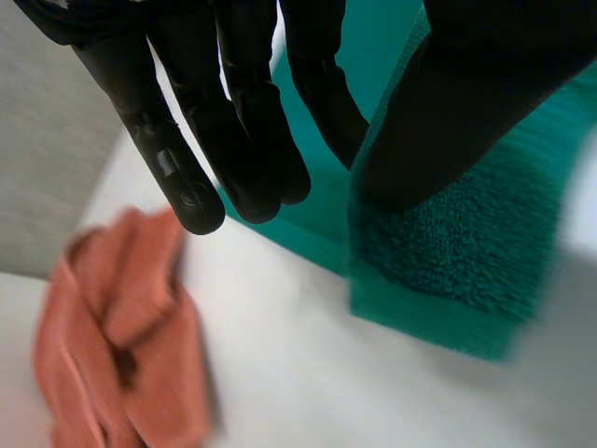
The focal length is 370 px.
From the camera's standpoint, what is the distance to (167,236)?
14.96 inches

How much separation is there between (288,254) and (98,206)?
0.49 m

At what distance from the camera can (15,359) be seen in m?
0.47

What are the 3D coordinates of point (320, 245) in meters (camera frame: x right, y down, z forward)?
(0.016, 0.014, 0.272)

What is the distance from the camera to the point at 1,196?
594mm

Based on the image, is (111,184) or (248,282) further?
(111,184)

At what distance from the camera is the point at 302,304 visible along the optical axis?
0.26 m

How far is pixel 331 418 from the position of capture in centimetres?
23.0

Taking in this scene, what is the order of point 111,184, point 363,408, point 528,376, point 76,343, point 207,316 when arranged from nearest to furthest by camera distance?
point 528,376 < point 363,408 < point 207,316 < point 76,343 < point 111,184

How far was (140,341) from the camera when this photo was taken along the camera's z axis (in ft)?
1.14

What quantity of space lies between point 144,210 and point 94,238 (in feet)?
0.23

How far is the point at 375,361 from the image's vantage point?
8.83 inches

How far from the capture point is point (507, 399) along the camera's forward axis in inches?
7.12

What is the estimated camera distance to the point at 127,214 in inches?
17.21

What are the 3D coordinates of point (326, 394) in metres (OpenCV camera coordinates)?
(0.018, 0.108, 0.236)

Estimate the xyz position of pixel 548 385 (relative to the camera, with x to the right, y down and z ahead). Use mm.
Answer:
(119, 75, 173)

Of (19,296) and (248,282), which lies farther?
(19,296)

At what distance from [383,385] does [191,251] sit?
22.2 cm

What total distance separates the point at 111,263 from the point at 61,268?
8.5cm

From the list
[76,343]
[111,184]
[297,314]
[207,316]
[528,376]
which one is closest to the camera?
[528,376]

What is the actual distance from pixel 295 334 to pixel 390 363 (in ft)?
0.23

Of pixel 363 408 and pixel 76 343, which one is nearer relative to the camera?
pixel 363 408

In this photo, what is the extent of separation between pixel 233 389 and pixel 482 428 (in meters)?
0.17
